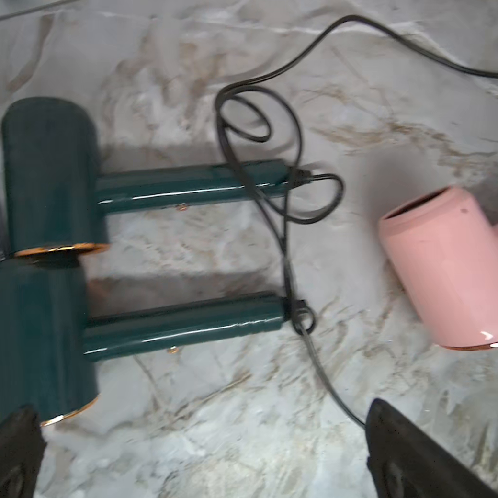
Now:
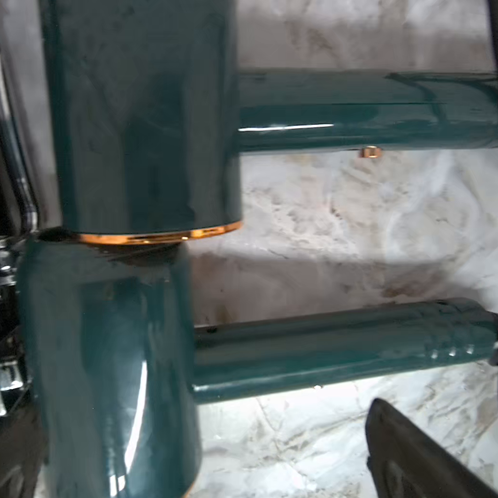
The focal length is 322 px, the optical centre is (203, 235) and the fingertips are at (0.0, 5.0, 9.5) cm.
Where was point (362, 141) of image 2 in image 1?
[172, 201]
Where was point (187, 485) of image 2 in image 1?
[78, 407]
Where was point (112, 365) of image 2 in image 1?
[31, 323]
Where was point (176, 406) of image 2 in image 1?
[71, 354]
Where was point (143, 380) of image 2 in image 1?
[49, 334]
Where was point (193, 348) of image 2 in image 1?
[85, 322]
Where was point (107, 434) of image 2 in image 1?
[29, 366]
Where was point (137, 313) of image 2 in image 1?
[46, 292]
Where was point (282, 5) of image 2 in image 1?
[138, 140]
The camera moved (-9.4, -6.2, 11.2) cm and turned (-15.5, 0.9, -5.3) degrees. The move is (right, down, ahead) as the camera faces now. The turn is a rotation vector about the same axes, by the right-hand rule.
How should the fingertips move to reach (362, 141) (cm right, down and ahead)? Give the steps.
Same point in image 1: (172, 201)
Lens distortion: small
With the camera's turn undone = (172, 201) rotated by (15.5, -0.9, 5.3) degrees = (172, 105)
Shift in x = 172 - 362 = -190 px
Pixels from centre = 172 - 203 = -31 px
Depth = (focal length · move right - pixels from centre · move ahead) / shift = (322 · (-9.4) - (-31) · 11.2) / (-190) = (-3026.8 - (-347.2)) / (-190) = -2679.6 / (-190) = 14.1 cm
Right of the camera ≈ 6.9 cm
Down from the camera ≈ -3.8 cm
Offset = (right, down, depth) - fingertips = (6.9, -3.8, 14.1) - (0.0, 5.0, 9.5) = (6.9, -8.8, 4.6) cm
Between the fingers? no
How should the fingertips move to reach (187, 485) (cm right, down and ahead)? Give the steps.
Same point in image 1: (78, 407)
Lens distortion: small
With the camera's turn undone = (78, 407) rotated by (15.5, -0.9, 5.3) degrees = (74, 297)
Shift in y = 297 - 485 = -188 px
Pixels from centre = 297 - 235 = 62 px
Depth = (focal length · move down - pixels from centre · move ahead) / shift = (322 · (-6.2) - 62 · 11.2) / (-188) = (-1996.4 - 694.4) / (-188) = -2690.8 / (-188) = 14.3 cm
Right of the camera ≈ -0.7 cm
Down from the camera ≈ 10.4 cm
Offset = (right, down, depth) - fingertips = (-0.7, 10.4, 14.3) - (0.0, 5.0, 9.5) = (-0.7, 5.4, 4.8) cm
Between the fingers? no
